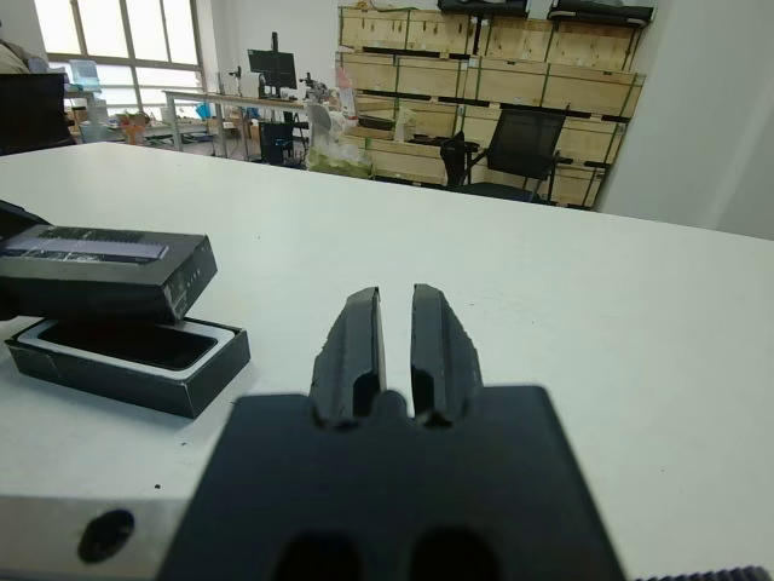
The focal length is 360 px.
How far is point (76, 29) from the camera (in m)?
3.151
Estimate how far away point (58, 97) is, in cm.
174.3
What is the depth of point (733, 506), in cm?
15.4
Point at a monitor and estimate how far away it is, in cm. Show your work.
Location: (267, 63)
Edge pixels: (251, 66), (294, 71)
Span in pixels = √((294 - 251)² + (71 - 66)²) = 43 px
Physical span ≈ 41.7 cm
Distance = focal length × physical span / span in pixels = 360 × 41.7 / 43 = 349.1 cm
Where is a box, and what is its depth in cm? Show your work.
Location: (162, 368)
Edge pixels: (20, 333), (233, 377)
Span in pixels = √((233 - 20)² + (377 - 333)²) = 217 px
Physical span ≈ 10.9 cm
Distance = focal length × physical span / span in pixels = 360 × 10.9 / 217 = 18.1 cm
